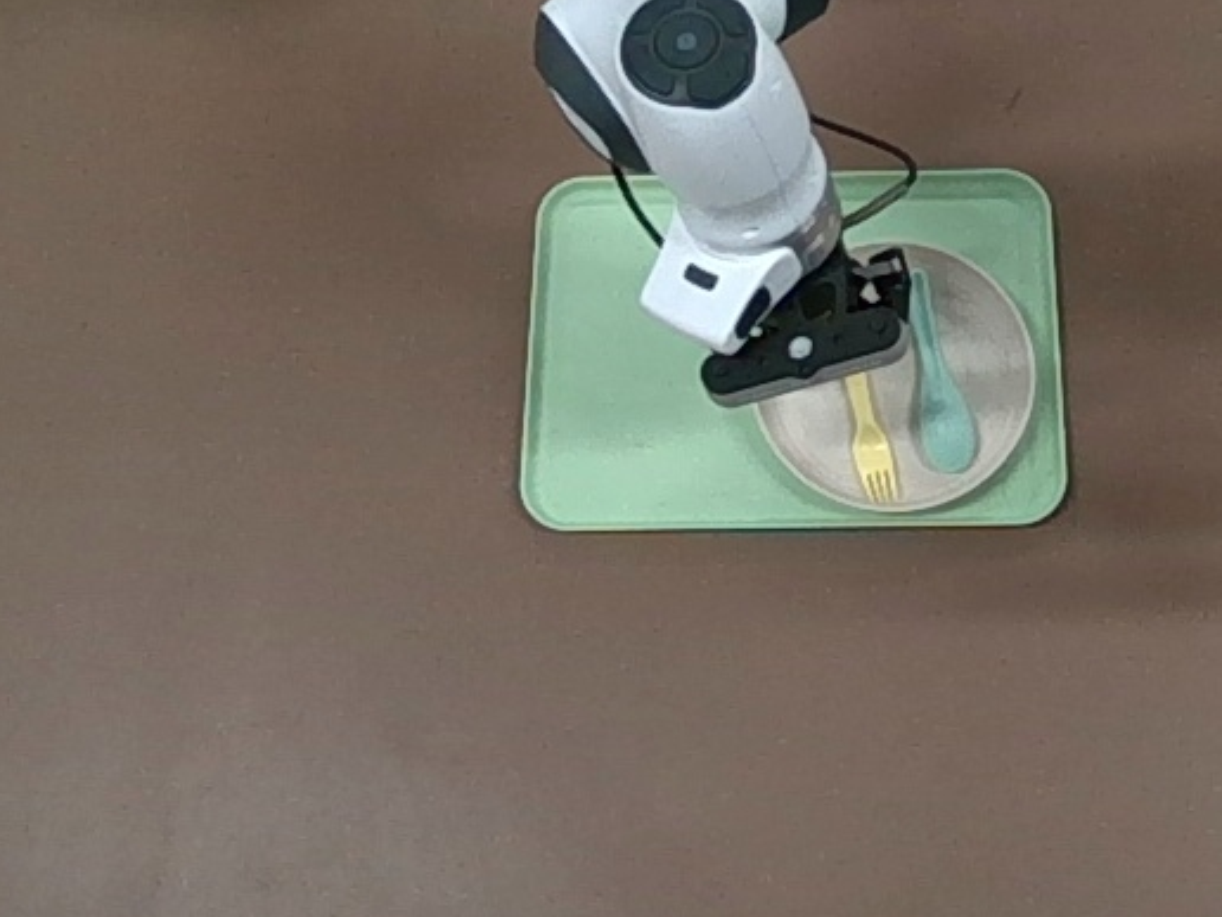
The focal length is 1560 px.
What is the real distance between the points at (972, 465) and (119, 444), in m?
0.612
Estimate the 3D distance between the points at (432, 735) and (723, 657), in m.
0.201
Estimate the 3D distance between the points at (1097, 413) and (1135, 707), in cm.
20.3
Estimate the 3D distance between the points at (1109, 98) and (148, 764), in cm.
83.2
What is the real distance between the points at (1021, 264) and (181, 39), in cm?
68.7
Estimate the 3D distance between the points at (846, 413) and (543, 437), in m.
0.217
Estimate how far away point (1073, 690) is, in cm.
104.6
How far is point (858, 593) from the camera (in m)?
1.070
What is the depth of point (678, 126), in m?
0.769
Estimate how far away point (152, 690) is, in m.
1.059
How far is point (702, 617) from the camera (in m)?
1.068
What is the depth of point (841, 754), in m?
1.032
